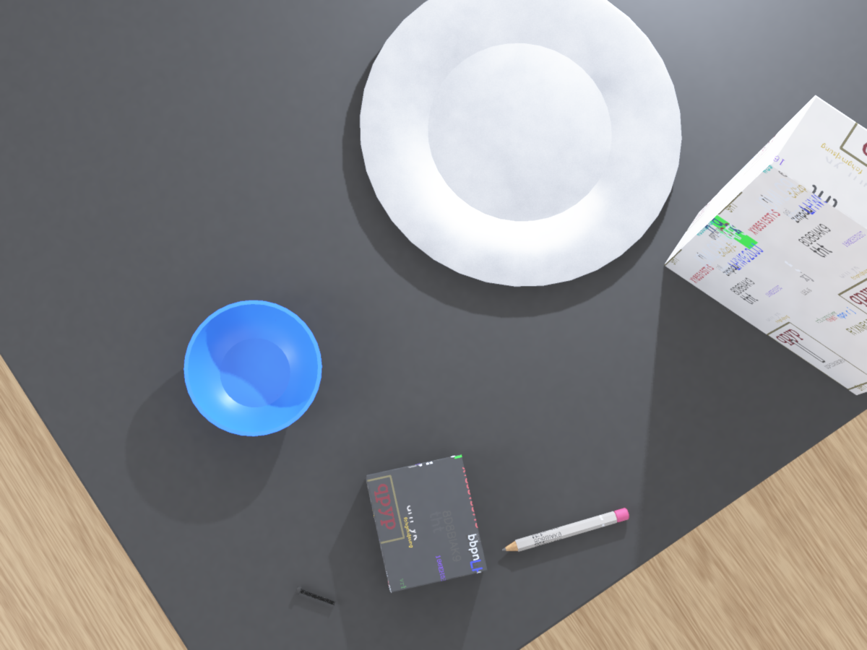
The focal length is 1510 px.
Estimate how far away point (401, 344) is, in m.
1.213
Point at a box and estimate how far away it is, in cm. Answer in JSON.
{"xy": [425, 523], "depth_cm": 116.0}
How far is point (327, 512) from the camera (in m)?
1.188
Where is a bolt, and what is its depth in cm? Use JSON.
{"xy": [313, 596], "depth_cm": 117.2}
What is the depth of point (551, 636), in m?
2.080
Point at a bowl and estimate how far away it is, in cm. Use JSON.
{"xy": [253, 367], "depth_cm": 119.8}
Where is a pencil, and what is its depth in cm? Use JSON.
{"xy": [568, 530], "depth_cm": 118.8}
